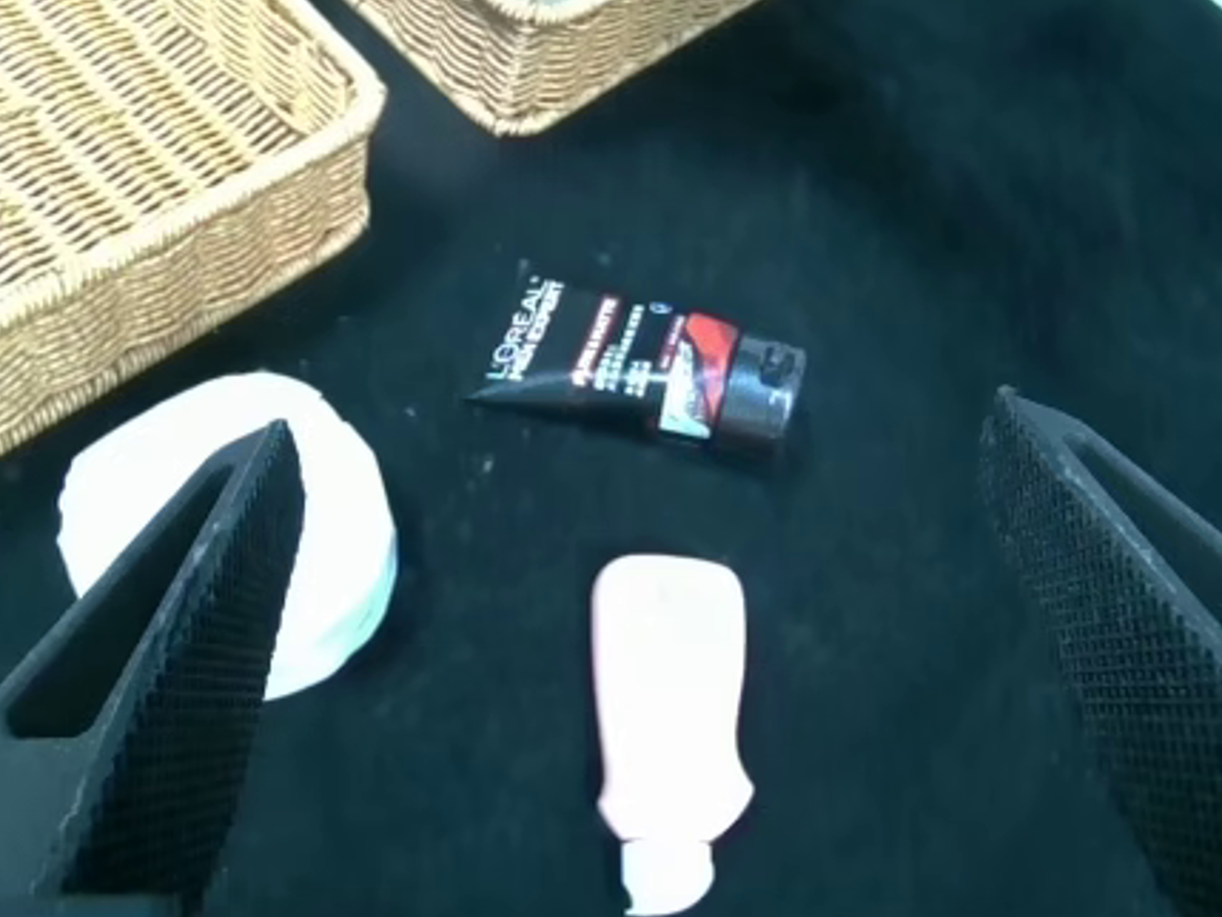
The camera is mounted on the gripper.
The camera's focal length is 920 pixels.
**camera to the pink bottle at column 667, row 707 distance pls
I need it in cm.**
about 30.2 cm

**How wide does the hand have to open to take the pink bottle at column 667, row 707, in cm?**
about 4.7 cm

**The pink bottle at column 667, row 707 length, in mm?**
about 113 mm

